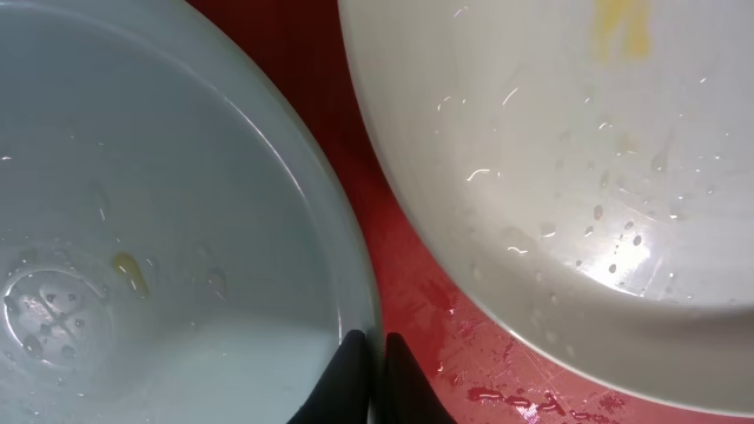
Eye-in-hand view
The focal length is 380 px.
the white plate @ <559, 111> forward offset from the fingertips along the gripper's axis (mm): 17
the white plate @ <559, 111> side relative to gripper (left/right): right
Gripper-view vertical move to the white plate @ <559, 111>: up
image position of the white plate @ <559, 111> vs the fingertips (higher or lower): higher
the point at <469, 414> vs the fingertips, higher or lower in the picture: lower
